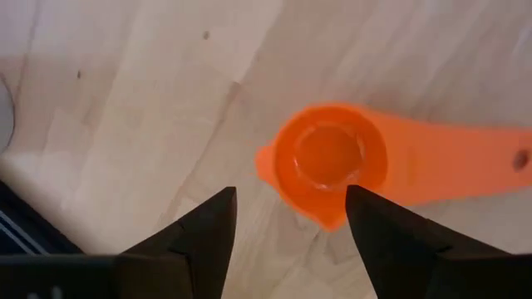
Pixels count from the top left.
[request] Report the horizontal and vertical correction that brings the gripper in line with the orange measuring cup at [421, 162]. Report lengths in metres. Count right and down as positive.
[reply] (0.061, -0.009)
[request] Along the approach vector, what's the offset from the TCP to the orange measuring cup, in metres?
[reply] 0.019
